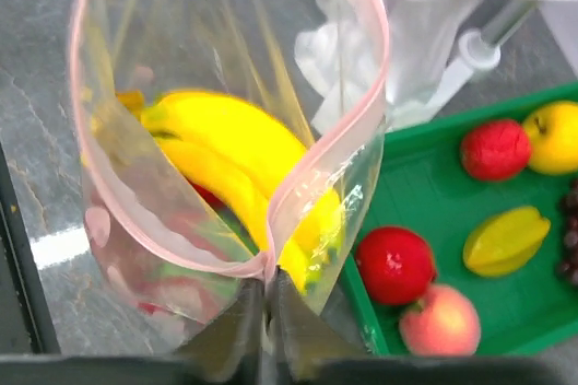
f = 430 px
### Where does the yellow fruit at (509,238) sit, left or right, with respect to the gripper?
Right.

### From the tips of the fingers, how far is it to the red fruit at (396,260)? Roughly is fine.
26 cm.

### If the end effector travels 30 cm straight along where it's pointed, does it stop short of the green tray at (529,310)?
No.

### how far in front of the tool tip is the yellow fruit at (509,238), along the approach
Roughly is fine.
18 cm.

